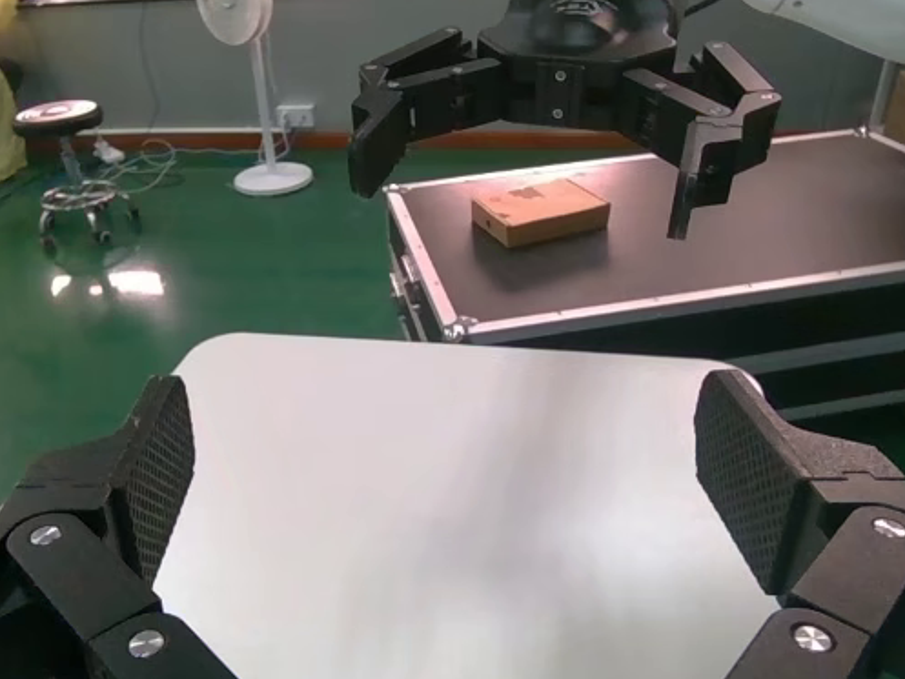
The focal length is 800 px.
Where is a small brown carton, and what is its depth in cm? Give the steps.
Position in the image: (539, 212)
Endpoints: (478, 225), (605, 200)
Apparent size = √((605 − 478)² + (225 − 200)²) = 129 px
Actual size ≈ 26.2 cm
Depth = focal length × actual size / apparent size = 800 × 26.2 / 129 = 162.5 cm
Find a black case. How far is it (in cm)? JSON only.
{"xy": [747, 255], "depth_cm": 150.7}
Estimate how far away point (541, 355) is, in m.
0.785
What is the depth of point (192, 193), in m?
3.256
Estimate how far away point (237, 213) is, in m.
3.102
